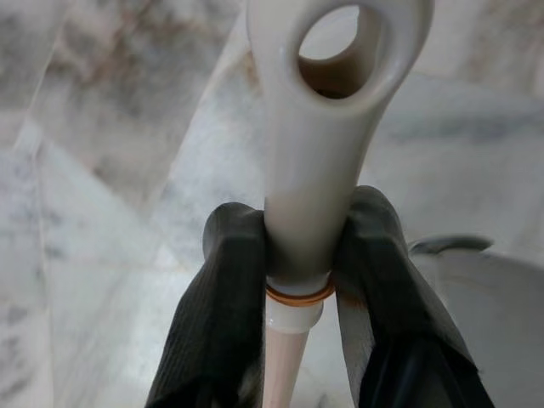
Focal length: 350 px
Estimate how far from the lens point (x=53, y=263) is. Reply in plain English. About 71.7 centimeters.
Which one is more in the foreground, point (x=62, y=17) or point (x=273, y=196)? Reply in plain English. Going with point (x=273, y=196).
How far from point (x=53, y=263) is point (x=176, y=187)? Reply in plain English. My estimate is 31.7 centimeters.
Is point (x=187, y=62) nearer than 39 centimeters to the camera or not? no
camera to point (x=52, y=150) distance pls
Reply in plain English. Roughly 69.7 centimeters.
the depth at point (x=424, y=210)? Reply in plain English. It's 60.1 centimeters away.
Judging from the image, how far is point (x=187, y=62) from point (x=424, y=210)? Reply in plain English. The distance is about 51.1 centimeters.
